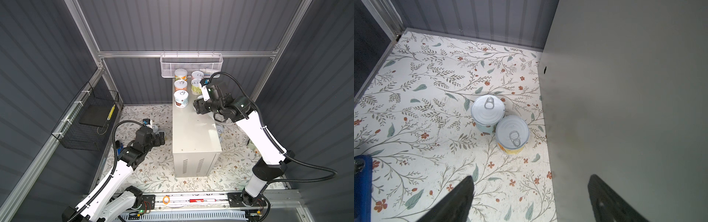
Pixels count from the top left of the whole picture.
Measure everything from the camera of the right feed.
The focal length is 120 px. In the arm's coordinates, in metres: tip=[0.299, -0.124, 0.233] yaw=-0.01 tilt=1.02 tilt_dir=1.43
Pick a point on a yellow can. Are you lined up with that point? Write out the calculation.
Yellow can: at (512, 132)
Going straight down, the gripper lands at: (510, 188)
Gap right in the picture ≈ -0.007 m
Gap up in the picture ≈ 0.100 m
Picture right, in the arm's axes = (cos(yaw), sin(yaw)) = (cos(-0.01), sin(-0.01)) = (1.000, -0.010)
Picture up, in the arm's axes = (-sin(yaw), cos(yaw)) = (0.010, 1.000)
Move = gap right × picture right + gap up × picture up = -0.007 × (1.000, -0.010) + 0.100 × (0.010, 1.000) = (-0.006, 0.100) m
Goal = tip + move = (0.299, -0.124) + (-0.006, 0.100) = (0.293, -0.024) m
Distance to move = √((-0.006)² + 0.100²) = 0.100 m
Lined up (within 0.02 m)? 0.100 ≥ 0.02, so no
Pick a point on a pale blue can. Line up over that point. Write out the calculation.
Pale blue can: at (487, 111)
Going straight down, the gripper lands at: (510, 188)
Gap right in the picture ≈ -0.066 m
Gap up in the picture ≈ 0.143 m
Picture right, in the arm's axes = (cos(yaw), sin(yaw)) = (cos(-0.01), sin(-0.01)) = (1.000, -0.010)
Picture up, in the arm's axes = (-sin(yaw), cos(yaw)) = (0.010, 1.000)
Move = gap right × picture right + gap up × picture up = -0.066 × (1.000, -0.010) + 0.143 × (0.010, 1.000) = (-0.065, 0.144) m
Goal = tip + move = (0.299, -0.124) + (-0.065, 0.144) = (0.234, 0.020) m
Distance to move = √((-0.065)² + 0.144²) = 0.158 m
Lined up before moving (within 0.02 m)? 0.158 ≥ 0.02, so no
